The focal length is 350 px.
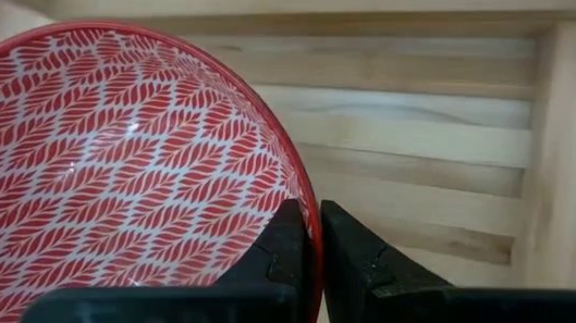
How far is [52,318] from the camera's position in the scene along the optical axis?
0.112 ft

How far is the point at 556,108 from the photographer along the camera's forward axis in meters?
0.12

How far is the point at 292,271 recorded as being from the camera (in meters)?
0.07

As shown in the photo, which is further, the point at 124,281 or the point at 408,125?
the point at 408,125

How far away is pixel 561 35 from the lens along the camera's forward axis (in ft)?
0.39

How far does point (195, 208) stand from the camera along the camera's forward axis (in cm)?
12.5

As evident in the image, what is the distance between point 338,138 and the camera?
0.506 feet

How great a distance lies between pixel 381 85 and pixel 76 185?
12.5 cm

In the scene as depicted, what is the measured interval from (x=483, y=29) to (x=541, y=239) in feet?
0.26

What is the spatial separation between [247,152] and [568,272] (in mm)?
117

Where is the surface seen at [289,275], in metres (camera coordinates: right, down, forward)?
(0.000, 0.020, 0.063)

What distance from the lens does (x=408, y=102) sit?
0.14 metres

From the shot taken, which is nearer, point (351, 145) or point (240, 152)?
point (240, 152)

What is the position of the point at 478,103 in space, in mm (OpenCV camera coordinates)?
(73, -22, 136)

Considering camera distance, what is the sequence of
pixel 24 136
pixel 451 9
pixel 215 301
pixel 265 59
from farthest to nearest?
pixel 265 59
pixel 451 9
pixel 24 136
pixel 215 301

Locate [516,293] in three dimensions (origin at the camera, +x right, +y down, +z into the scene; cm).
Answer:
(2.3, 1.3, 3.7)

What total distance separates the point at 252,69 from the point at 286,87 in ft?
0.07

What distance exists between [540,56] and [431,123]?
0.04 m

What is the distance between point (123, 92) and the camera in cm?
12.2

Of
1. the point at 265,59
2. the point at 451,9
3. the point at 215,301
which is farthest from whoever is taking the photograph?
the point at 265,59

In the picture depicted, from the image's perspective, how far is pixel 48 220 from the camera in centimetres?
12.2
